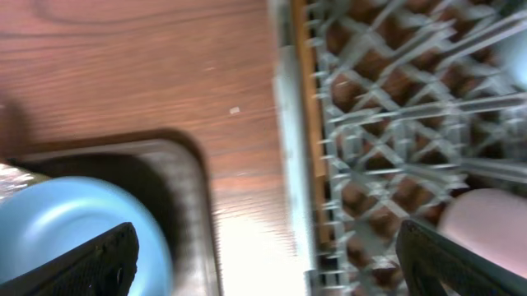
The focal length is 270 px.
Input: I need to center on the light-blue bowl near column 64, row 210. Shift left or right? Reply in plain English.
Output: The answer is left.
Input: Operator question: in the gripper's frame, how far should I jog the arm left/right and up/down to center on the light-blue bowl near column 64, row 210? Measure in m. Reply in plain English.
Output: Go 0.22 m left and 0.12 m down.
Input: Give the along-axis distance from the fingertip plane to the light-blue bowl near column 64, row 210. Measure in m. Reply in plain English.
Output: Looks like 0.17 m.
